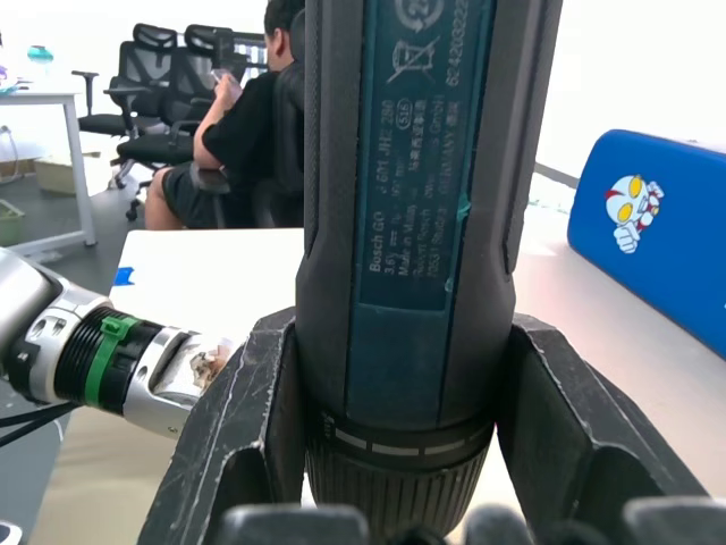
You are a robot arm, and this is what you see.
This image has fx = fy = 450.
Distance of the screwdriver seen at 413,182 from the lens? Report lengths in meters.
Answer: 0.059 m
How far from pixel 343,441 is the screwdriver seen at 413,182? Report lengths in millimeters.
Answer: 44 mm
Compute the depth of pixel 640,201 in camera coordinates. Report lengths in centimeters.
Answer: 56.7 cm
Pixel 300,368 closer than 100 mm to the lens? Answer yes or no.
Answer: yes
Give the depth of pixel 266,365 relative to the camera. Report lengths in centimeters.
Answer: 6.7 cm
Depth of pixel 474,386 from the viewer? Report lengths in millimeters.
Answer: 71 mm
